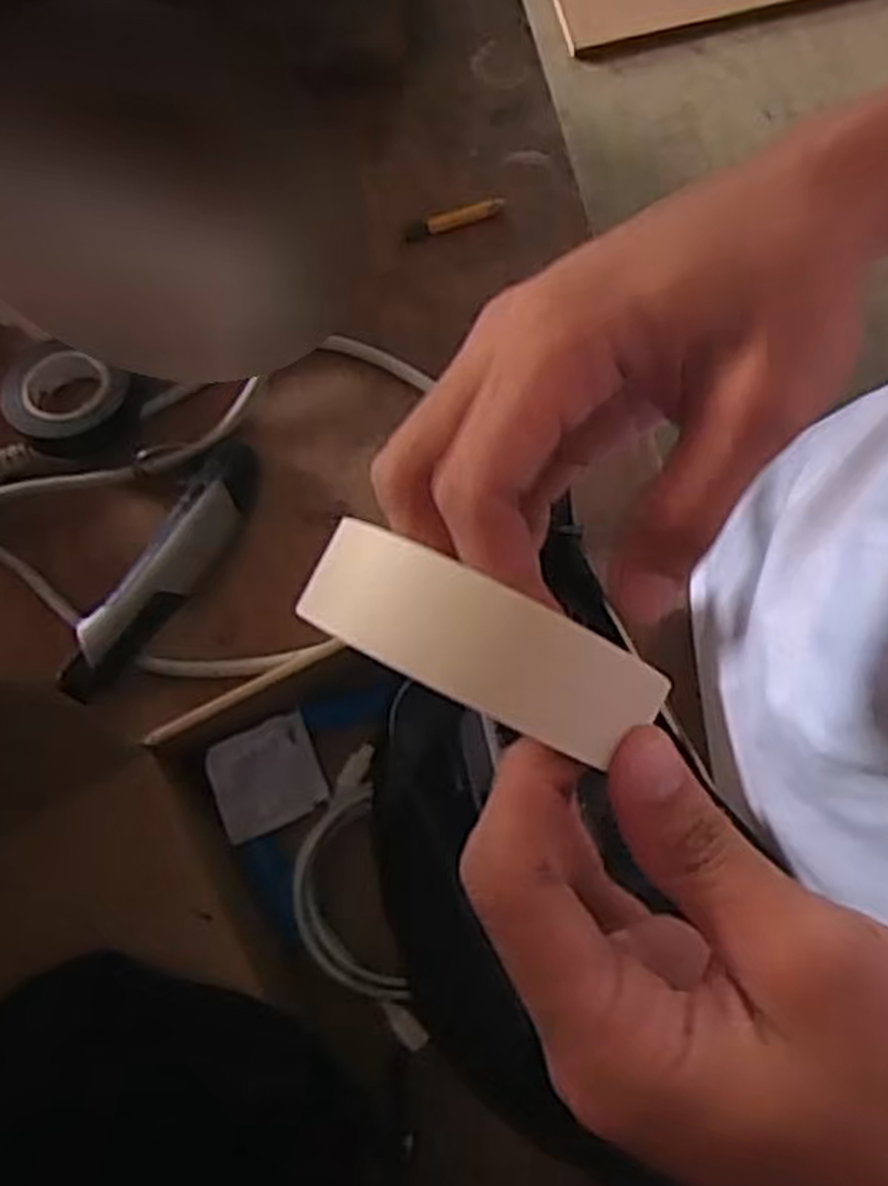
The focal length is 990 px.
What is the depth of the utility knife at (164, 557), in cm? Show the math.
Opposite edges: (255, 453), (69, 696)
True span across the line of sight ≈ 15.0 cm
Span in pixels = √((255 - 69)² + (696 - 453)²) = 306 px
Distance from the camera = focal length · true span / span in pixels = 990 · 15.0 / 306 = 48.5 cm
